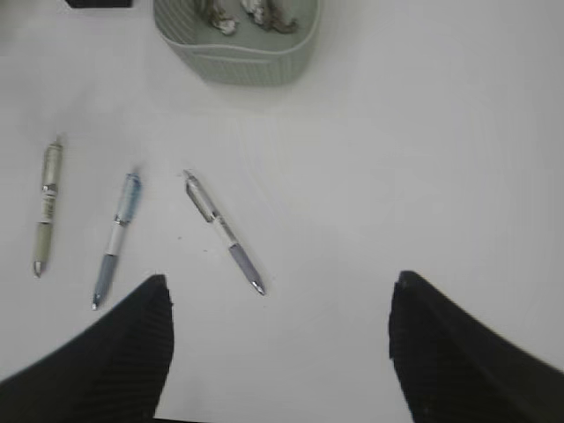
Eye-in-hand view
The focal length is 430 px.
Q: If this photo were flipped left-to-right, would the blue pen @ (115,238) be to the left or right of the grey pen @ (222,231)? Format: JSON
A: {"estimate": "right"}
Q: From the camera's view, which of the two is not the leftmost: the grey pen @ (222,231) or the blue pen @ (115,238)? Format: JSON
A: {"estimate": "the grey pen"}
